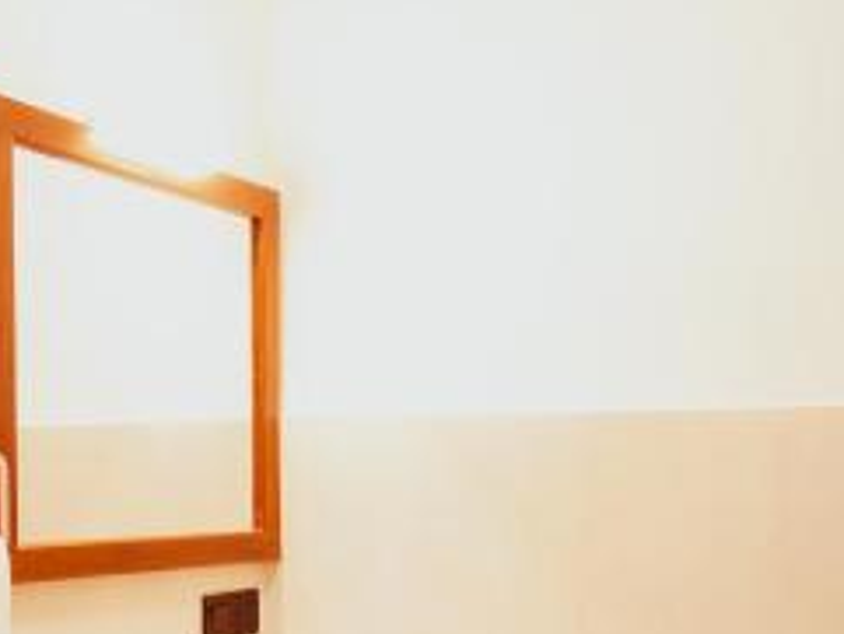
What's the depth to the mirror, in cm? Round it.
268 cm
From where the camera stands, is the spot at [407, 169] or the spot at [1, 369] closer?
the spot at [1, 369]
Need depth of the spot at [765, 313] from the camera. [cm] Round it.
251 cm
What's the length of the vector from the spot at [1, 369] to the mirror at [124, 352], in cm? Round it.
32 cm
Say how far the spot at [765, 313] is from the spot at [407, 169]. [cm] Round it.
66 cm
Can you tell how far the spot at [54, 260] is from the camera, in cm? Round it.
253 cm
